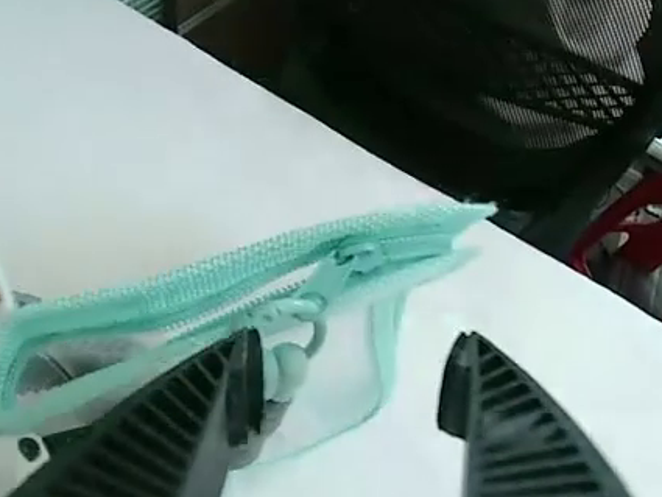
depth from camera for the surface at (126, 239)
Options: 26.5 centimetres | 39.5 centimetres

39.5 centimetres

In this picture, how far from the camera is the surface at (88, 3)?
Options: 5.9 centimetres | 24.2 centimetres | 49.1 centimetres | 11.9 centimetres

49.1 centimetres

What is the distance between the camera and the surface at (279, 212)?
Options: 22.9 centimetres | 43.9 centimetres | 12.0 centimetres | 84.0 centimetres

43.9 centimetres

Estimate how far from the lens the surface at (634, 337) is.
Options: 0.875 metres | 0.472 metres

0.472 metres

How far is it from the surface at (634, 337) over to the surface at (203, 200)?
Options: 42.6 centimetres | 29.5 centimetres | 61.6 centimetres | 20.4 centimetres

29.5 centimetres

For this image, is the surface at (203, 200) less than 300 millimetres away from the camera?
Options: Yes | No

No

